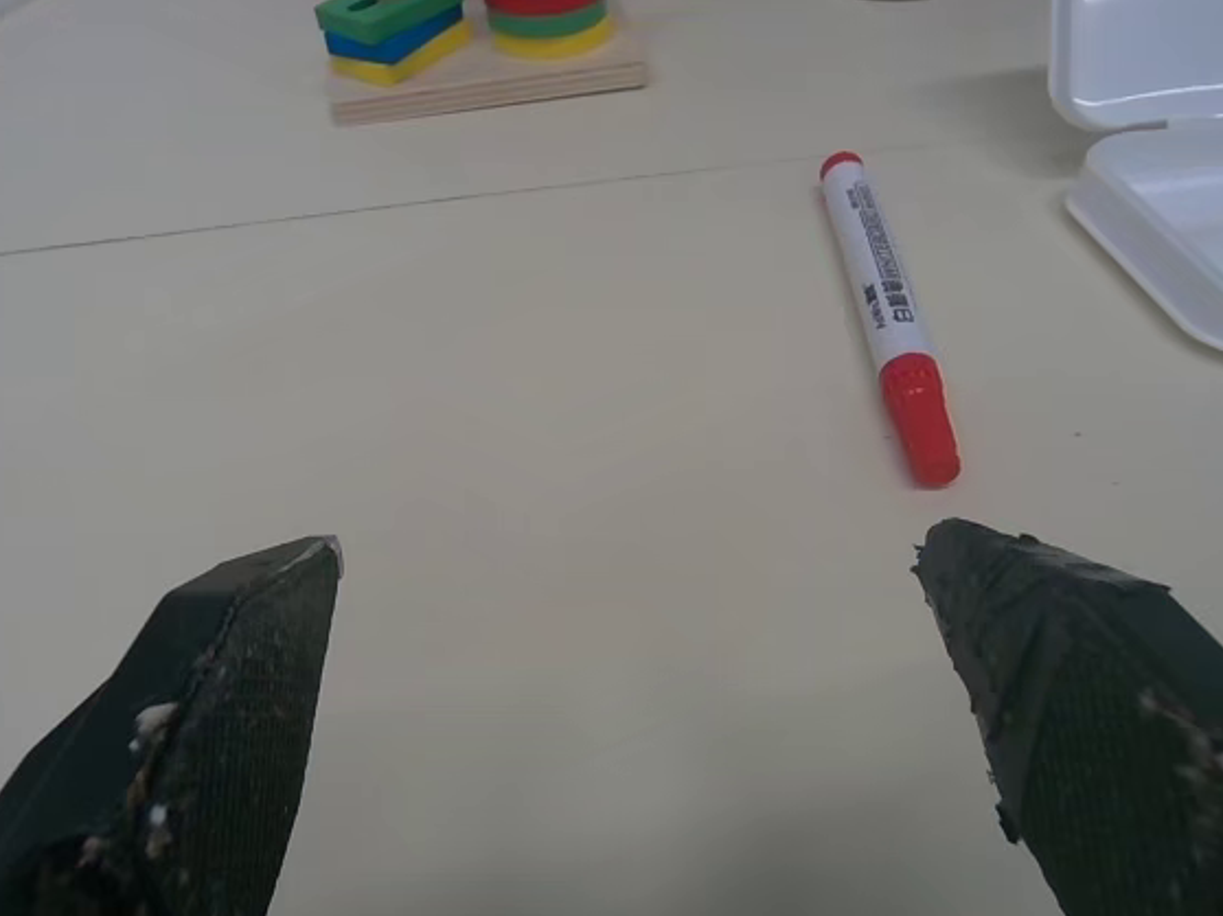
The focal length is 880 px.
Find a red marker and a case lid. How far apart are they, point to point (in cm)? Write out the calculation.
Red marker: pixel (908, 373), depth ≈ 20.7 cm
Case lid: pixel (1158, 33), depth ≈ 25.9 cm
Gap across the image ≈ 14.7 cm
Depth gap = 25.9 - 20.7 = 5.2 cm
Straight-line distance = sqrt(gap across the image^2 + depth gap^2) = sqrt(14.7^2 + 5.2^2) = 15.6 cm
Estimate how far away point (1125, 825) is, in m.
0.067
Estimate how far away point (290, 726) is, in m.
0.083
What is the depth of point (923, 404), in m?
0.201
